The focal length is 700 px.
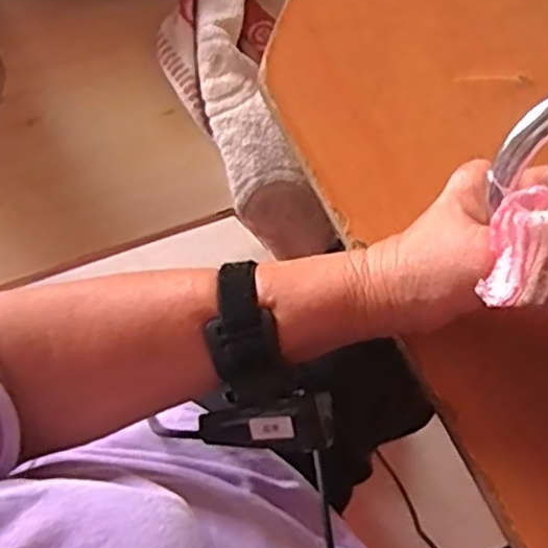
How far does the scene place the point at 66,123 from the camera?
0.70 metres

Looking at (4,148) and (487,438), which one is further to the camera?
(4,148)

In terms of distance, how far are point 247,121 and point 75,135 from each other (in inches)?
7.04

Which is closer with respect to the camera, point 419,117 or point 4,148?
point 419,117

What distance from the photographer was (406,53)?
0.47 m

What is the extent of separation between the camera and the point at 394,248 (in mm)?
364

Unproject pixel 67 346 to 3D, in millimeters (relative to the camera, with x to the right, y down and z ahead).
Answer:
(-105, 34, 367)

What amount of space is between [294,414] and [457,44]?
10.89 inches

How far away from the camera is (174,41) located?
710 mm

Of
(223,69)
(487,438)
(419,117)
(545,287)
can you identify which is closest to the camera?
(545,287)

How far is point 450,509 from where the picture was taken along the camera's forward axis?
37.49 inches

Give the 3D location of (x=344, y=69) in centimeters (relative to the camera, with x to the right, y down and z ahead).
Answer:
(4.9, -14.2, 46.2)

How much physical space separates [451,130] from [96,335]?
0.836ft

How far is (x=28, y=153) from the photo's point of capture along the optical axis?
2.258ft

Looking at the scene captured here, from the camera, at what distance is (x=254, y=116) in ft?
2.17

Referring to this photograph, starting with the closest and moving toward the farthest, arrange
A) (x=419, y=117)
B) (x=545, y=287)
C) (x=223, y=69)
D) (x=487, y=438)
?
(x=545, y=287) < (x=487, y=438) < (x=419, y=117) < (x=223, y=69)

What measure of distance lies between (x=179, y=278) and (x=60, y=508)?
0.444 ft

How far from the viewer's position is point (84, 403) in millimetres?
371

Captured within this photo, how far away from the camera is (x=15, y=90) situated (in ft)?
2.32

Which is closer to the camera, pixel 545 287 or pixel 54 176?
pixel 545 287

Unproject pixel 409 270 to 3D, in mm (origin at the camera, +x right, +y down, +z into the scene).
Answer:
(69, -3, 352)

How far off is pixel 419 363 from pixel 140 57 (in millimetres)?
482

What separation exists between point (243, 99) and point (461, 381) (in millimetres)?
382
